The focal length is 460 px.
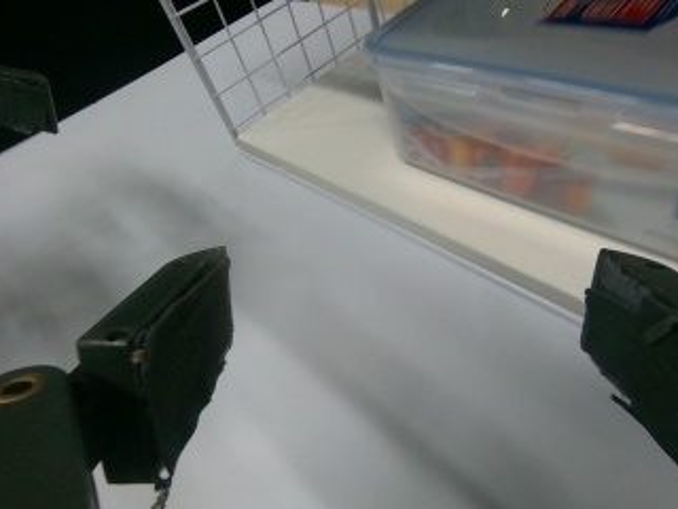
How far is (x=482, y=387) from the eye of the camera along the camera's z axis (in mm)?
174

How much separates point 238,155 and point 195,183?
0.118 feet

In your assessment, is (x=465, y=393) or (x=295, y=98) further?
(x=295, y=98)

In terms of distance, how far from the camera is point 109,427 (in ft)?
0.217

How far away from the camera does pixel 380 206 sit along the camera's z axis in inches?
9.49

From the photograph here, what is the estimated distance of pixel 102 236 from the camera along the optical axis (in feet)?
1.011

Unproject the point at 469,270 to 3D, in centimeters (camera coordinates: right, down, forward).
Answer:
(6.1, 0.7, 21.3)

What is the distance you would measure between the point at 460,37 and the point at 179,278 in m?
0.168

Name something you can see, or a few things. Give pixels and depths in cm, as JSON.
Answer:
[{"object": "container", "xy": [602, 136], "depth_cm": 15.0}]

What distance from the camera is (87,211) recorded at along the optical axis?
1.097 feet

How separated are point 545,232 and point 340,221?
4.30 inches

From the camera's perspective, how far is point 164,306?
0.071m

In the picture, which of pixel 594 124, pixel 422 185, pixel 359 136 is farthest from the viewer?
pixel 359 136

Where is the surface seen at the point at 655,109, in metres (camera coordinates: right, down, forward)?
(0.094, -0.043, 0.131)

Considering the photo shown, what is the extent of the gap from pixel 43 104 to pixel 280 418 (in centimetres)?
16.6

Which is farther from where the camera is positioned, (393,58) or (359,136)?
(359,136)

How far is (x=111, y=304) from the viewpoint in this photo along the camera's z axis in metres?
0.261

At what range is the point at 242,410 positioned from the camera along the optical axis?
194 mm
